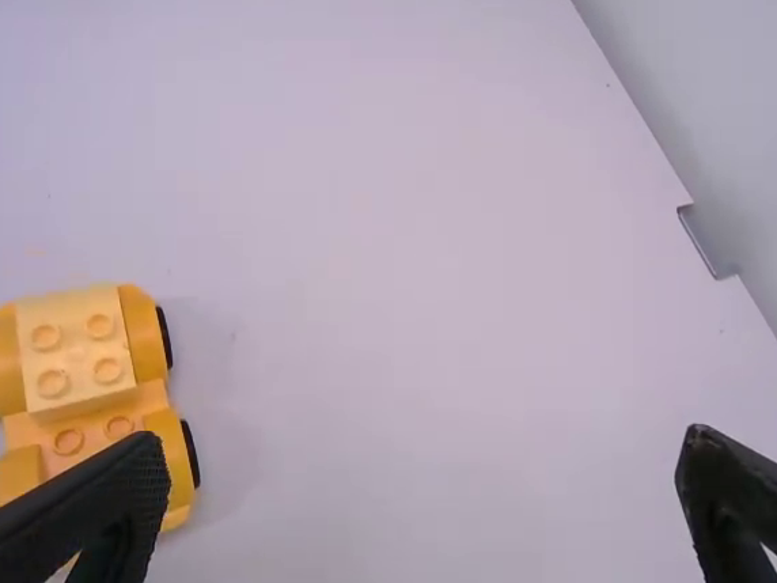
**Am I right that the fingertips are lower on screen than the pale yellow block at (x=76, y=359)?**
Yes.

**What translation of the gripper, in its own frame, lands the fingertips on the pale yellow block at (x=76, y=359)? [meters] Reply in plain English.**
Using the gripper's own axes, the move from the fingertips to the pale yellow block at (x=76, y=359) is 0.12 metres to the left, 0.04 metres down and 0.08 metres forward.

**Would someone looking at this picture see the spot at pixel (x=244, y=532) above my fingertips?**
No.

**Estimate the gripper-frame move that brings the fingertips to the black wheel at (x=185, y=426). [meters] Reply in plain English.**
The hand-frame displacement from the fingertips to the black wheel at (x=185, y=426) is 0.09 metres to the left, 0.07 metres down and 0.09 metres forward.

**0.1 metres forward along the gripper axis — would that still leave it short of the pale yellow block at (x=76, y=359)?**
No

